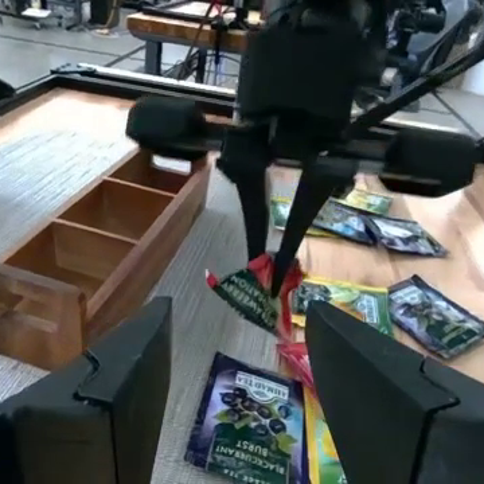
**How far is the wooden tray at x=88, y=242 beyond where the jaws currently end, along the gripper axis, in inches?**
about 7.6 inches

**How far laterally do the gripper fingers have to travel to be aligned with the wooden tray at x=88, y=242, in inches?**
left by 3.8 inches

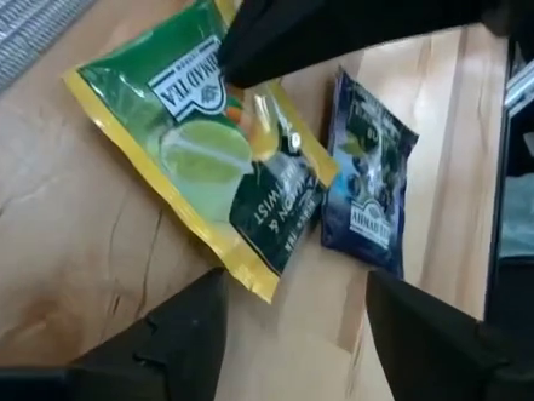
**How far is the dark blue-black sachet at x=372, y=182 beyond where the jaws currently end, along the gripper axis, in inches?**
about 2.3 inches

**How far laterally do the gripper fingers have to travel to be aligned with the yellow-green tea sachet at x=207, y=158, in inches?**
left by 1.1 inches

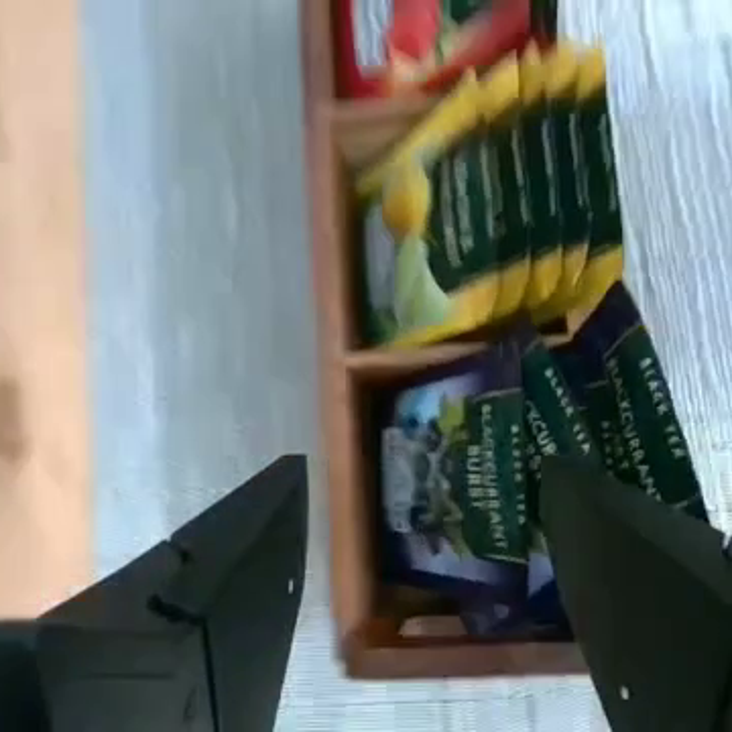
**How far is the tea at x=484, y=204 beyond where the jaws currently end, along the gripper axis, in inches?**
about 3.0 inches

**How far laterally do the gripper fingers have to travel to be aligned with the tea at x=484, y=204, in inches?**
right by 0.7 inches

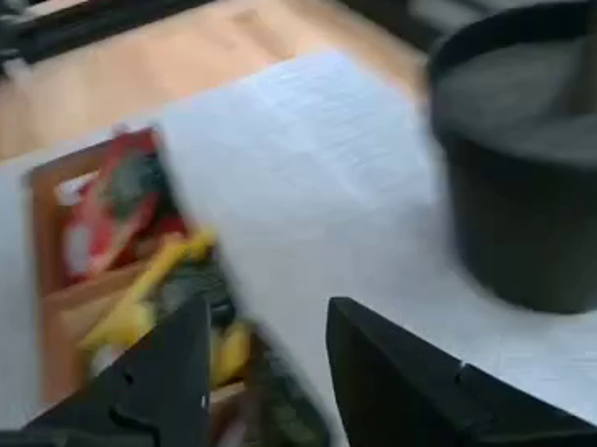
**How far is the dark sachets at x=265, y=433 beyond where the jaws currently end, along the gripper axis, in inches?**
about 0.8 inches

